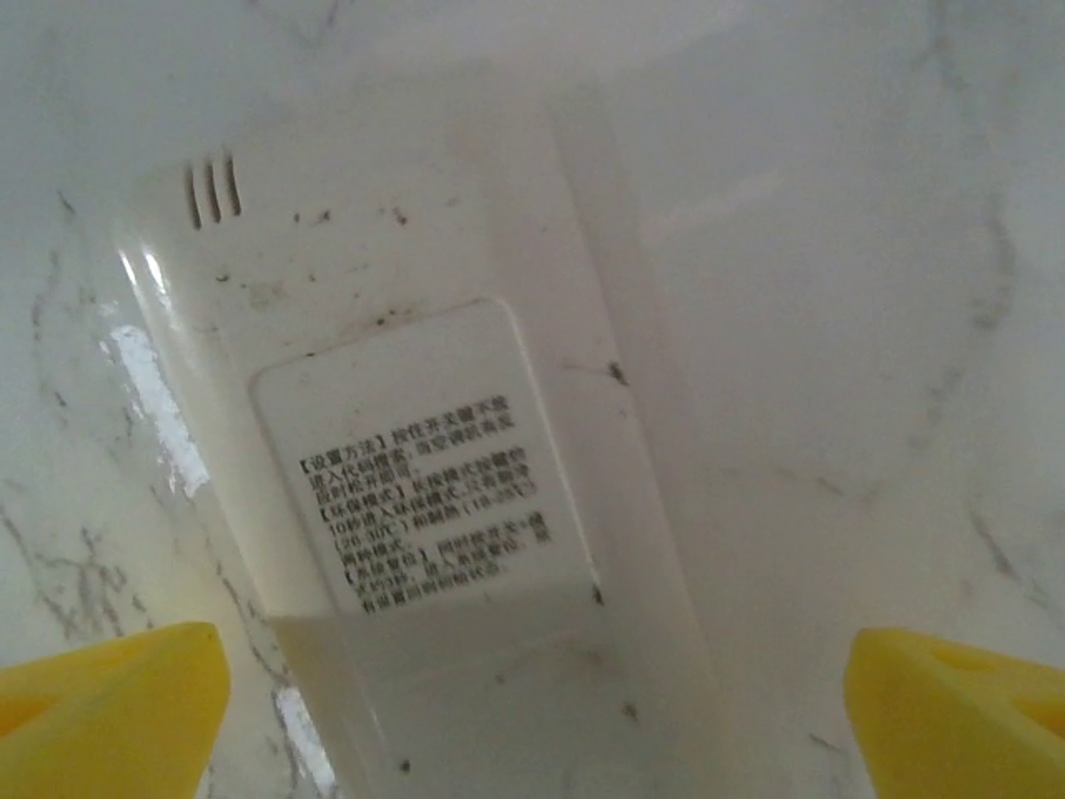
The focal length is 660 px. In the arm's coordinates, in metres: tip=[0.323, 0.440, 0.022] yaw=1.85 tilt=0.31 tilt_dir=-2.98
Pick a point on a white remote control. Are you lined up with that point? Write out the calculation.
White remote control: pixel (436, 501)
Where the gripper would land: (536, 657)
Offset right in the picture ≈ -0.012 m
Offset up in the picture ≈ 0.025 m
Picture right, in the arm's axes = (cos(yaw), sin(yaw)) = (cos(1.85), sin(1.85)) = (-0.276, 0.961)
Picture up, in the arm's axes = (-sin(yaw), cos(yaw)) = (-0.961, -0.276)
Move = offset right * picture right + offset up * picture up = -0.012 * (-0.276, 0.961) + 0.025 * (-0.961, -0.276) = (-0.021, -0.018) m
New position = tip + move = (0.323, 0.440) + (-0.021, -0.018) = (0.302, 0.422) m
Length of the move = sqrt((-0.021)^2 + (-0.018)^2) = 0.028 m
Lined up (within 0.02 m)? 0.028 >= 0.02, so no
